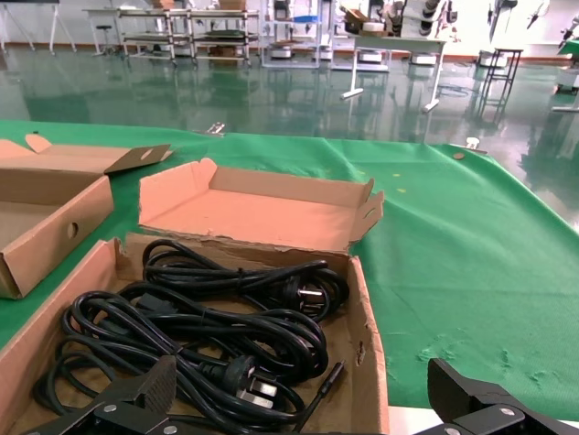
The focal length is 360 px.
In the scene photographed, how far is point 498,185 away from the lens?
2.028 ft

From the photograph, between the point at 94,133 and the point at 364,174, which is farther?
the point at 94,133

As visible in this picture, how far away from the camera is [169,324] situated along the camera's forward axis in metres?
0.30

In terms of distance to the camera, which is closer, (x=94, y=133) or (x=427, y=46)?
(x=94, y=133)

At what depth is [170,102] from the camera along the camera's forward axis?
326.5 cm

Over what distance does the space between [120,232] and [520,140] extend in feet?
9.77

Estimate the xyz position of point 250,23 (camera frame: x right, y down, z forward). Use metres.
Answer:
(-0.494, -2.439, 4.488)

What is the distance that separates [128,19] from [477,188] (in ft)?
16.93

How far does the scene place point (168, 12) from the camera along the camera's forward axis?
4.22 meters

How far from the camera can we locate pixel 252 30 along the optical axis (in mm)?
4525

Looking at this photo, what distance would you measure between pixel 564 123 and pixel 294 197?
3.49 meters

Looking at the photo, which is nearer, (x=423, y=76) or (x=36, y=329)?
(x=36, y=329)

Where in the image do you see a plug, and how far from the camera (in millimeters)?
(244, 374), 253 millimeters

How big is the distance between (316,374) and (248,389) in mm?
59

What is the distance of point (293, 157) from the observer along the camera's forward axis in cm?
73.2

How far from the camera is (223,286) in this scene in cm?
34.0

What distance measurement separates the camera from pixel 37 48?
4800 millimetres

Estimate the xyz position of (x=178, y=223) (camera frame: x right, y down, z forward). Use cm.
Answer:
(-14.6, 0.8, 47.5)
